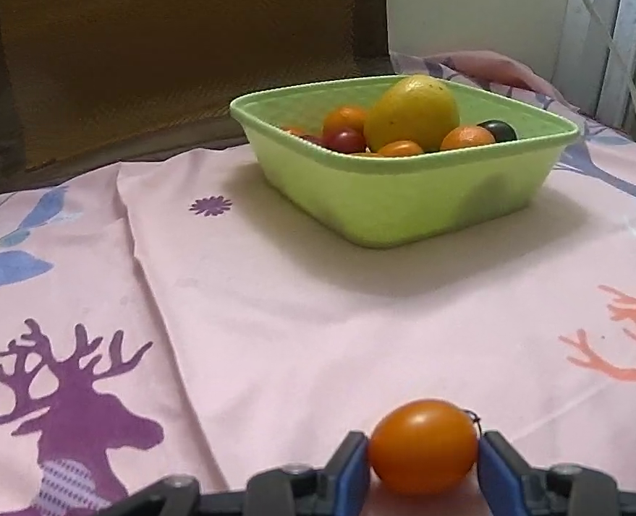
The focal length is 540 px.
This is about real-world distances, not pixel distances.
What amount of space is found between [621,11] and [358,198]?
1.767 ft

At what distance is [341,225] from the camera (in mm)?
270

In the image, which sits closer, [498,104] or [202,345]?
[202,345]

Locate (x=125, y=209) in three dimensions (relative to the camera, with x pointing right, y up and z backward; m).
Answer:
(-0.115, 0.031, -0.306)

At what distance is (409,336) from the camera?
0.211 metres

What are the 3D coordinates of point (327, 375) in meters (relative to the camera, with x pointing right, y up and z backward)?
(0.003, -0.042, -0.193)

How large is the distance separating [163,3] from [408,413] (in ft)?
1.352

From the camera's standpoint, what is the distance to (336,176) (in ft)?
0.792

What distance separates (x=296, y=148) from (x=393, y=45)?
33.5cm

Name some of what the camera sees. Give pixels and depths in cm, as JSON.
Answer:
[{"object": "orange cherry tomato", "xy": [422, 446], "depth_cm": 13.0}, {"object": "light green bowl", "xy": [419, 192], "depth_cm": 24.4}, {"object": "yellow fruit", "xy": [412, 110], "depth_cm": 31.1}]

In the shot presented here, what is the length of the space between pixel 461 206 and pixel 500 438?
0.165 meters

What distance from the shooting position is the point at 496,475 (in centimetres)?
11.2

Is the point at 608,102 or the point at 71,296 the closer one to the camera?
the point at 71,296

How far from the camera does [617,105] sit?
1.943ft

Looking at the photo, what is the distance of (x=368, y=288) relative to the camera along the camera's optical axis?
0.240m

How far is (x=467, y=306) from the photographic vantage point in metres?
0.227

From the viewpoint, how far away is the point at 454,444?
0.426 feet

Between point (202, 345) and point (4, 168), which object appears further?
point (4, 168)
